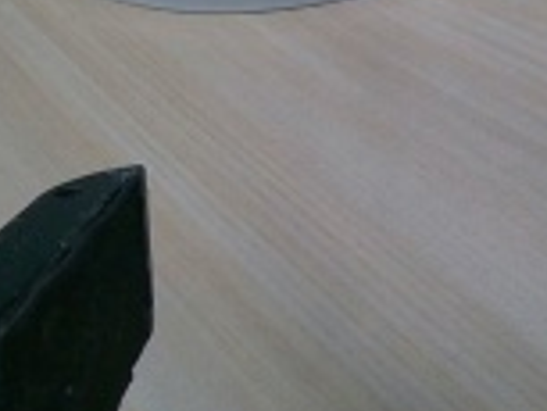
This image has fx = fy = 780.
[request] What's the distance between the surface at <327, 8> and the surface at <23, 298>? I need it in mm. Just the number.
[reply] 142
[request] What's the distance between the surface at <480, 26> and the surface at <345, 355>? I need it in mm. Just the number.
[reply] 86
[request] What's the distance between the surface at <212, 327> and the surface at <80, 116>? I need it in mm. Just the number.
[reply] 69
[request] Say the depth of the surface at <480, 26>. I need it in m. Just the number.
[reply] 0.180
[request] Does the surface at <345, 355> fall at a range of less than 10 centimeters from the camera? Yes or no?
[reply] No
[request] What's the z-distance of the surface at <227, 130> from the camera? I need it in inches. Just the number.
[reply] 7.2
